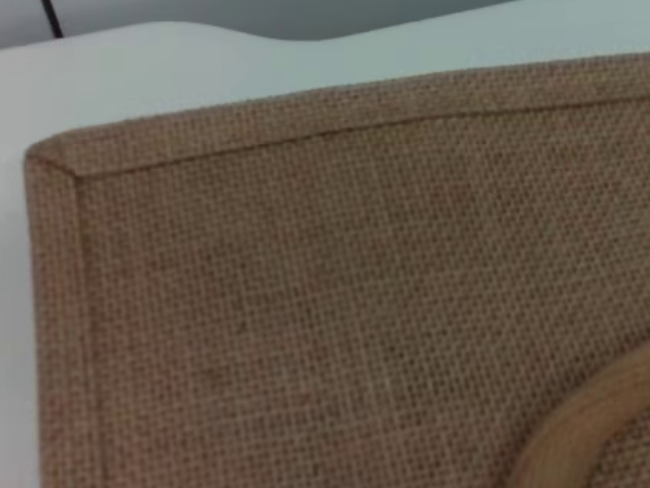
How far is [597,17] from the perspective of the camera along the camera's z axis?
0.977 ft

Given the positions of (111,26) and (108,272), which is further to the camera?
(111,26)

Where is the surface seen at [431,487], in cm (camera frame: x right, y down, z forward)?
(2.4, 5.5, 21.2)

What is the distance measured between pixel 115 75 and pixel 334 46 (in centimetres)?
6.9

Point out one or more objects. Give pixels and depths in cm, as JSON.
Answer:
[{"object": "handle", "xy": [600, 410], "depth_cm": 21.6}]

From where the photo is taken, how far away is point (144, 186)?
26.0 cm

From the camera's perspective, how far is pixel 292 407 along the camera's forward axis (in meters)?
0.22

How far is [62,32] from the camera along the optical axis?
13.12 inches

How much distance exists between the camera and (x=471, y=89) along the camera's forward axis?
27.0 cm

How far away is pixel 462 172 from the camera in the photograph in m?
0.26

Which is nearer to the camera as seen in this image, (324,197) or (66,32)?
(324,197)

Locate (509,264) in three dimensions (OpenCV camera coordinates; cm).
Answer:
(4.8, 0.5, 24.4)

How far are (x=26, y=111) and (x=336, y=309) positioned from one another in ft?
0.39

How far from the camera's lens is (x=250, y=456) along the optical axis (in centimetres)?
21.7

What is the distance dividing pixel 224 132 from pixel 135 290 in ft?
0.17

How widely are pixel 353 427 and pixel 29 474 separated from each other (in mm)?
76

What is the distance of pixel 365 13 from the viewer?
347 millimetres

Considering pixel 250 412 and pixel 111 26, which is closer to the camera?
pixel 250 412
